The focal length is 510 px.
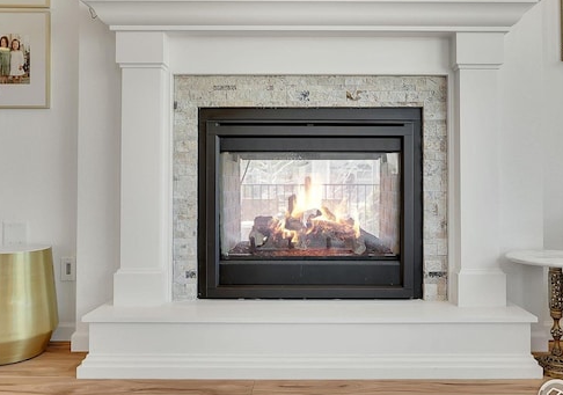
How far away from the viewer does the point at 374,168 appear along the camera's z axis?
226 centimetres

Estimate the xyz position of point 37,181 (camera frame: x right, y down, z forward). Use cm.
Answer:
(-112, -8, 242)

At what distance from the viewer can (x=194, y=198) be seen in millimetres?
2241

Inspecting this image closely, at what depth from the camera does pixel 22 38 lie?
2401 mm

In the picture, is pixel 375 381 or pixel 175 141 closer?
pixel 375 381

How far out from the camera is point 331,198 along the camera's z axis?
89.8 inches

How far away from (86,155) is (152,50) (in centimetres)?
55

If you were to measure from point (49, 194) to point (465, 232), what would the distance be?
73.7 inches

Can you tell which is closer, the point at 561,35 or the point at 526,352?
the point at 526,352

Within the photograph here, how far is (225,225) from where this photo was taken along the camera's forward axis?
2290 mm

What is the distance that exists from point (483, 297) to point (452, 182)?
49cm

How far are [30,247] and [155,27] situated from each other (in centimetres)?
108

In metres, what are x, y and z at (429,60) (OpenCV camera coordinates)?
(0.63, -0.59, 2.15)

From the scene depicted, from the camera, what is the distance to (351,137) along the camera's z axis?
2.21 m

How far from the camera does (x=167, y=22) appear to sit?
208 cm

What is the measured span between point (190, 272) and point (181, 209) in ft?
0.92

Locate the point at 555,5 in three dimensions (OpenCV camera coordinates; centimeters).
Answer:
(126, -89, 227)

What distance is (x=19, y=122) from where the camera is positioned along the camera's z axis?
2.41 meters

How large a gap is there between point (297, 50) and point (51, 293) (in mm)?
1485

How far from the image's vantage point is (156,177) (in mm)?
2138
